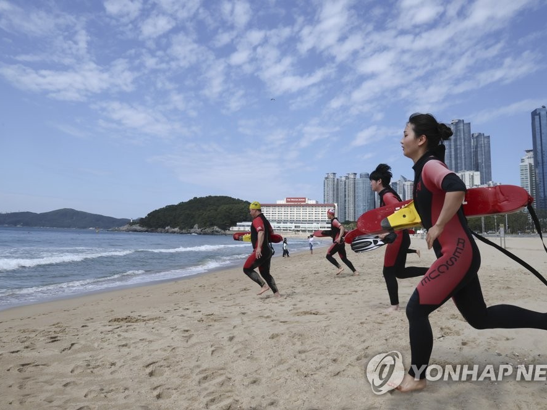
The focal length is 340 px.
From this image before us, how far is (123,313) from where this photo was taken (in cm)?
624

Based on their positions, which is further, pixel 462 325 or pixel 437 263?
pixel 462 325

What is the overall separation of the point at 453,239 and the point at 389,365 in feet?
4.38

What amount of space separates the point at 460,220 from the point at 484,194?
460mm

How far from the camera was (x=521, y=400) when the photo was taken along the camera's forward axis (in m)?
2.34

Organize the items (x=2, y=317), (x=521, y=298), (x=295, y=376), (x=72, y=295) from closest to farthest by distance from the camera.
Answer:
(x=295, y=376) → (x=521, y=298) → (x=2, y=317) → (x=72, y=295)

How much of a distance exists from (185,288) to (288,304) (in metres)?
5.20

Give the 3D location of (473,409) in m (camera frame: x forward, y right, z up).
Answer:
(2.27, 1.35, -1.39)

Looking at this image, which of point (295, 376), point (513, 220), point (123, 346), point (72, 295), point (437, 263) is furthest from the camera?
point (513, 220)

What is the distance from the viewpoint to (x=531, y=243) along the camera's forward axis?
2842cm

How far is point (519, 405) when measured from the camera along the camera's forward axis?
228 centimetres

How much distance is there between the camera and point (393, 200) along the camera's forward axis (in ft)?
15.8

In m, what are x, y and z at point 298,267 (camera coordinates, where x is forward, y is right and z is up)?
(15.06, 1.14, -2.79)

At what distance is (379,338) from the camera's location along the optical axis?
3682mm

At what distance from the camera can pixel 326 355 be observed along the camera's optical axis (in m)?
3.30

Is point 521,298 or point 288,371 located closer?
point 288,371

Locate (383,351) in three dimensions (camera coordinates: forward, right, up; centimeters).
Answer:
(332, 109, -144)

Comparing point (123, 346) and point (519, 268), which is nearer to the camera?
point (123, 346)

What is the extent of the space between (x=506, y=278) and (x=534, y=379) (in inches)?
246

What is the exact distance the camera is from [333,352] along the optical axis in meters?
3.38

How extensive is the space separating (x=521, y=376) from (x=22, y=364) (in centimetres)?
466

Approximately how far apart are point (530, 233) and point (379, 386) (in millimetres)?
91279

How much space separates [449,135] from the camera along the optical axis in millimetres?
2693
